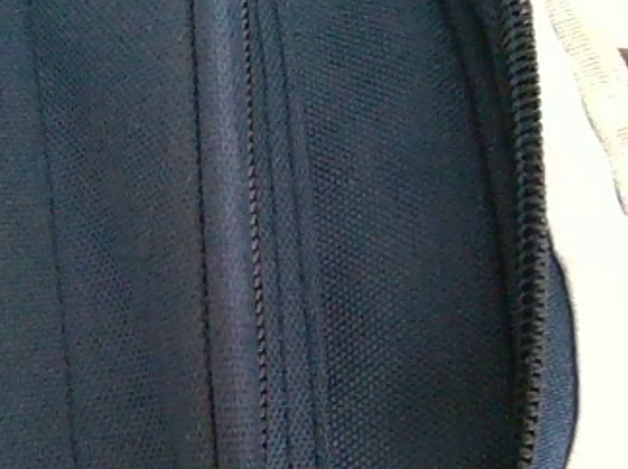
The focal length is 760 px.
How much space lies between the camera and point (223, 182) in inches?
3.45

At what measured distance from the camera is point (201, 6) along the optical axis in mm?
92

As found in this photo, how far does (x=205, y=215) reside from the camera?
0.287 feet

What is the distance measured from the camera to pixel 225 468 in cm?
8.2

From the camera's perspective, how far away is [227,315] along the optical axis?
85mm

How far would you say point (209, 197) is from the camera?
0.287 ft

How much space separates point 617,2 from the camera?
603mm

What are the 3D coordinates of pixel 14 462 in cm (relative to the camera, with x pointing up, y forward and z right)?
(-3.8, 11.9, -5.0)

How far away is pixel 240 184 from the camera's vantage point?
88mm

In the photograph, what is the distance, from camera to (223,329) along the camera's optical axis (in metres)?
0.09
